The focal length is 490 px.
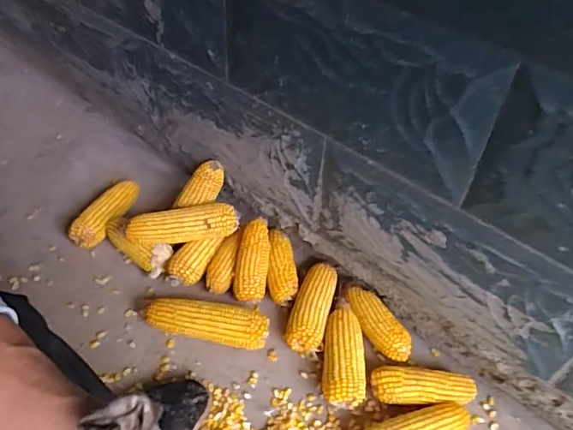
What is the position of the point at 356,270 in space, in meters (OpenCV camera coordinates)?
(0.116, 0.091, 0.815)

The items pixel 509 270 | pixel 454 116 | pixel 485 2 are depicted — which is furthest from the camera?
pixel 509 270

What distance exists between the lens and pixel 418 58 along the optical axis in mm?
524

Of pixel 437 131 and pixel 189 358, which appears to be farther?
pixel 189 358

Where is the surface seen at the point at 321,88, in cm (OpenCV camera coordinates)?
(4.5, -16.3, 63.9)

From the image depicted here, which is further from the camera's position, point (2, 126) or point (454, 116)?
point (2, 126)

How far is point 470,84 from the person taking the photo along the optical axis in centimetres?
50.5

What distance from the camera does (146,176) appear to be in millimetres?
1103

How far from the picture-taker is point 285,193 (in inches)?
31.94

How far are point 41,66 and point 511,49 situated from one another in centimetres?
116.6

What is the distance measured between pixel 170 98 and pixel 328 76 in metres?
0.37

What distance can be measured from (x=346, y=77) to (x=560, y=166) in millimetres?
258

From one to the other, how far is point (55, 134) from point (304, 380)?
81.6cm

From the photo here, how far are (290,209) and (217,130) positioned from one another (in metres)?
0.18

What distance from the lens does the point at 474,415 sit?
740 millimetres

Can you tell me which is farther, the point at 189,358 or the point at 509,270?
the point at 189,358

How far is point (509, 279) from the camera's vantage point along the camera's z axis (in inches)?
23.51

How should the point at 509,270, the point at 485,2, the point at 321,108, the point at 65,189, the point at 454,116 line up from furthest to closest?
the point at 65,189
the point at 321,108
the point at 509,270
the point at 454,116
the point at 485,2

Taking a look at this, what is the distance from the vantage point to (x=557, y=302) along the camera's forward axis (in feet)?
1.86

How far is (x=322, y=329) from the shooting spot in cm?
78.4

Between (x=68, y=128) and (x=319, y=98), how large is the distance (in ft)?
2.47

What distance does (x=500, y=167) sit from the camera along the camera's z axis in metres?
0.53

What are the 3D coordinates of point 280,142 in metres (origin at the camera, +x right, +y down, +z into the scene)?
(-0.009, -0.109, 0.743)
